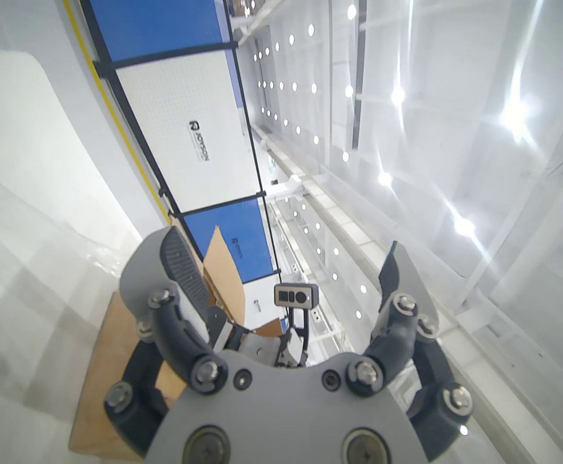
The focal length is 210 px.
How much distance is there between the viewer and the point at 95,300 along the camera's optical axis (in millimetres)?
311

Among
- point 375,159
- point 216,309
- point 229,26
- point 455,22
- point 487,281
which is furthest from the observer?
point 375,159

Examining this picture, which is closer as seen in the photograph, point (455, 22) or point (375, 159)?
point (455, 22)

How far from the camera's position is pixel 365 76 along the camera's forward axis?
23.866 feet

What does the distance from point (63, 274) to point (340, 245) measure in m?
9.520

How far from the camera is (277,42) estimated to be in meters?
10.904

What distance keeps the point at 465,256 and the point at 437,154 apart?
315.4cm

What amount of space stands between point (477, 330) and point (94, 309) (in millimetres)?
8631

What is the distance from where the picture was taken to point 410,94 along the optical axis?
19.912 ft

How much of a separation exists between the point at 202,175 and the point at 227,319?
2.343 meters

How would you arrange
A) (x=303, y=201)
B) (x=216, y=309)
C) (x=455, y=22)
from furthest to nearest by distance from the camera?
(x=303, y=201)
(x=455, y=22)
(x=216, y=309)

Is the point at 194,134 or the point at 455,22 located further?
the point at 455,22

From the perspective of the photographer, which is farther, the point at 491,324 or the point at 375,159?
the point at 375,159

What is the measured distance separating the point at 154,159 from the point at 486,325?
358.07 inches

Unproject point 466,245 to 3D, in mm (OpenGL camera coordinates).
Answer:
(5267, -402, -5939)

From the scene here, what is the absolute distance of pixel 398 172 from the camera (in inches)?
286.50

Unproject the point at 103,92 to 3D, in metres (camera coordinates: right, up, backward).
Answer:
(-1.489, 1.131, -1.586)

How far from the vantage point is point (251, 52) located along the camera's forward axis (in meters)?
11.909

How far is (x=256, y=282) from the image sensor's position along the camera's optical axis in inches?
141.12

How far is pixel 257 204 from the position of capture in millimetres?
2747

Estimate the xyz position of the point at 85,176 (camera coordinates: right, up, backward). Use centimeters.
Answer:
(-36.4, 10.0, -36.1)

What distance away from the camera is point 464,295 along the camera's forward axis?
6.229 metres

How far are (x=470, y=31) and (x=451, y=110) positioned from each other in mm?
1760
